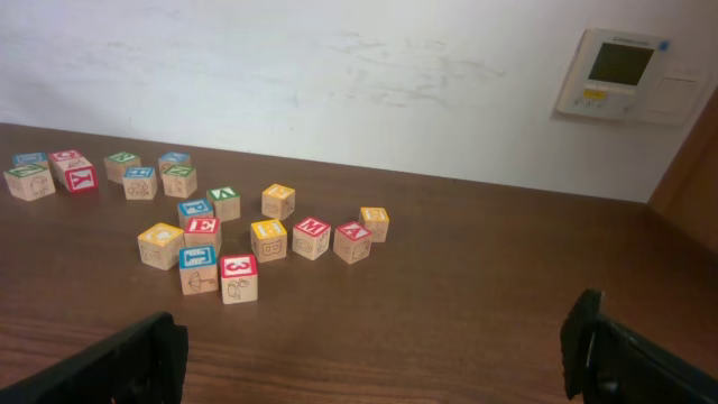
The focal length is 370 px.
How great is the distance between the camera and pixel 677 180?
621mm

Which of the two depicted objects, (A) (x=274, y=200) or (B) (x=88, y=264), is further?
(A) (x=274, y=200)

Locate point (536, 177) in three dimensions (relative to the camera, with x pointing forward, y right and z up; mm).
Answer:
(647, 323, 41)

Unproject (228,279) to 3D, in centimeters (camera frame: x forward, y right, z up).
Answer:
(31.3, -11.0, -6.8)

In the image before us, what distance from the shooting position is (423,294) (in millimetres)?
373

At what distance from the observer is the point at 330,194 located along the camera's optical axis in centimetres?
53.2

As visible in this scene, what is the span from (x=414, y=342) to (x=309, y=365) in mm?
94

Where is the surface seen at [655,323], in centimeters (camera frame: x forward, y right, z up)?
(38.2, 31.8, -13.0)

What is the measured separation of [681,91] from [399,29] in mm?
457

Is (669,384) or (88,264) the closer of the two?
(669,384)

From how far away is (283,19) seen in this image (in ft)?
1.710

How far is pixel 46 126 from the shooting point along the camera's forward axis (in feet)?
1.963

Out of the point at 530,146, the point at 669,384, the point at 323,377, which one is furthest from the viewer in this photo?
the point at 530,146

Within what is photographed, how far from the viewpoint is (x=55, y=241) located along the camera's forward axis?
1.191ft

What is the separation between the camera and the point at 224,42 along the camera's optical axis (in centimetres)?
53.5

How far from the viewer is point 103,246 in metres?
0.366

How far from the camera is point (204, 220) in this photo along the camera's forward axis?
0.377 metres

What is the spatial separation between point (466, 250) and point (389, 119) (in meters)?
0.254

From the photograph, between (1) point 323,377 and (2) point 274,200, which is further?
(2) point 274,200

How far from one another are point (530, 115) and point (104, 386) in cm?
64.2

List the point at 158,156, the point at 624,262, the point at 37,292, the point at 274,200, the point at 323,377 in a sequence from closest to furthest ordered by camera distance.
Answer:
the point at 323,377 → the point at 37,292 → the point at 274,200 → the point at 624,262 → the point at 158,156

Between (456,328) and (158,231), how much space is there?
0.979 ft

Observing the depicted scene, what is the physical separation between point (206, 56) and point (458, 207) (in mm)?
443
